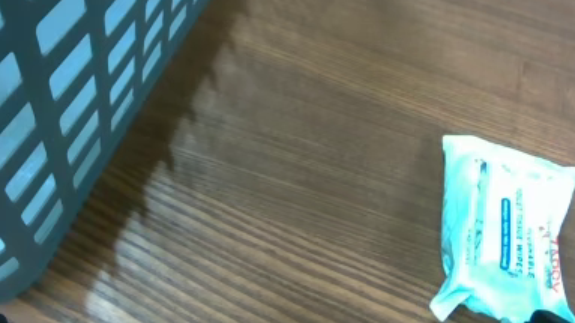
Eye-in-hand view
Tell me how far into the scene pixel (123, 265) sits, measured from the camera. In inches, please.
Around 10.2 inches
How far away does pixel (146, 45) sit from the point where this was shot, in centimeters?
Around 24.9 centimeters
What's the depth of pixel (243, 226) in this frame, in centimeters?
Around 28.3 centimeters
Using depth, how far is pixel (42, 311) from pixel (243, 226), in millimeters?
Around 114 millimeters
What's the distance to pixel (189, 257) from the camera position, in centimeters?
Around 26.8 centimeters
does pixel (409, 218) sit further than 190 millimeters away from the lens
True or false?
True
